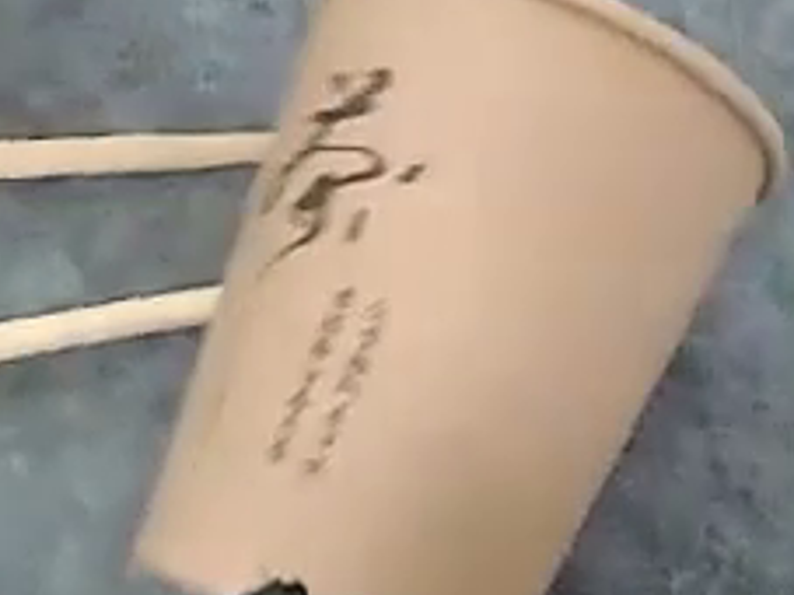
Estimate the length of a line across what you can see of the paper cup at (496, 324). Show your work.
Actual size: about 6.0 cm
Endpoints: (234, 236), (655, 378)
Apparent size = sqrt((655 - 234)^2 + (378 - 236)^2) = 444 px
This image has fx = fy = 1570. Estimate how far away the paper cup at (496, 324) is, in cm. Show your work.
Distance from the camera = focal length * actual size / apparent size = 1570 * 6.0 / 444 = 21.2 cm
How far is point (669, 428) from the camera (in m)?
0.27
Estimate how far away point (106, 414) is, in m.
0.24
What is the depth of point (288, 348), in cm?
19.8
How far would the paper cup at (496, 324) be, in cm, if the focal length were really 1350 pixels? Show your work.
Distance from the camera = focal length * actual size / apparent size = 1350 * 6.0 / 444 = 18.2 cm
